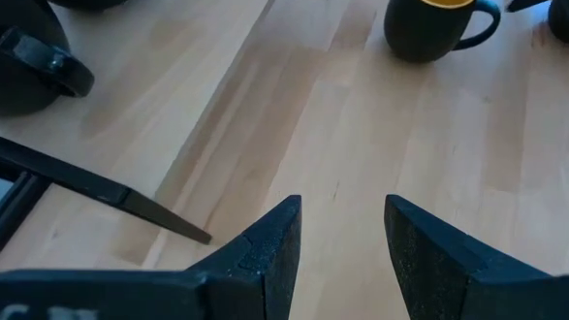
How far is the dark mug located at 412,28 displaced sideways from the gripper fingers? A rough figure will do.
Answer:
Right by 11 centimeters
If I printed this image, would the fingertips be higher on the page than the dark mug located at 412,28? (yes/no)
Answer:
No
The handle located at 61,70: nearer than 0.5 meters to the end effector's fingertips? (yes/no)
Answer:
Yes
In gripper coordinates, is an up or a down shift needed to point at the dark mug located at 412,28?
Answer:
Up
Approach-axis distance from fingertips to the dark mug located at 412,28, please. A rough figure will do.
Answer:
31 centimeters
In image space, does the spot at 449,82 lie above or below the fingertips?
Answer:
Above
